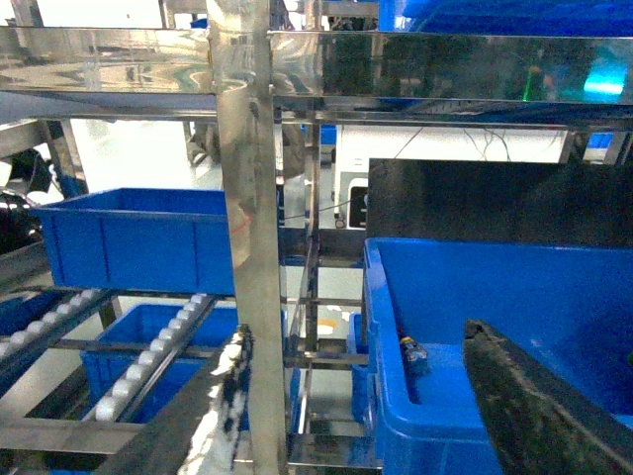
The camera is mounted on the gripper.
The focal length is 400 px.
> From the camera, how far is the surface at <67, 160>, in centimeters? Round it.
95
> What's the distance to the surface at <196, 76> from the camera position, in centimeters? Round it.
23
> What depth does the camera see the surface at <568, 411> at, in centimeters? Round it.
7
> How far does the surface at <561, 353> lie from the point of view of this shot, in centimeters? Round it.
58
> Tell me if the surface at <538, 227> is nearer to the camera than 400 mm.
Nope.
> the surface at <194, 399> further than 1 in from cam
Yep.
